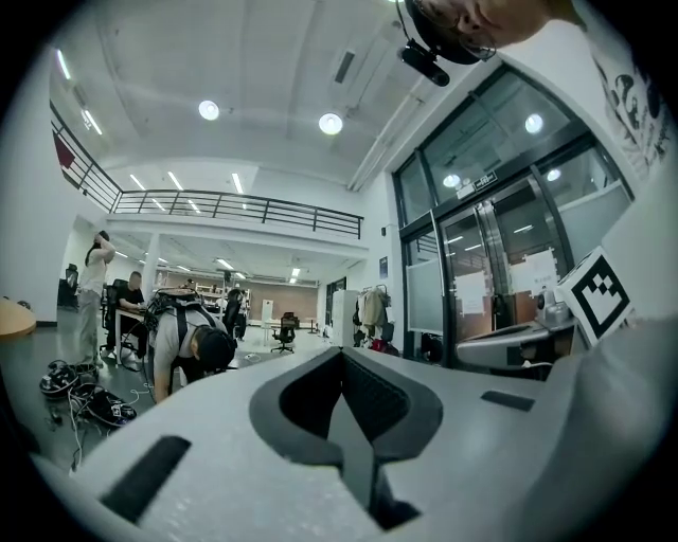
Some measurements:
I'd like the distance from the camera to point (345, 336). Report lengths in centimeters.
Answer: 406.7 centimeters
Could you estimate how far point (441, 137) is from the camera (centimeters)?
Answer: 243.1 centimeters
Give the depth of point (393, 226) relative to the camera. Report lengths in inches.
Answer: 134.7 inches
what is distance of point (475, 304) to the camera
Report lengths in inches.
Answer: 69.4 inches
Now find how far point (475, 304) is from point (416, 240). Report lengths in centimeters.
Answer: 171.4 centimeters
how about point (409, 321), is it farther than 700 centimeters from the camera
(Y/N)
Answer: N
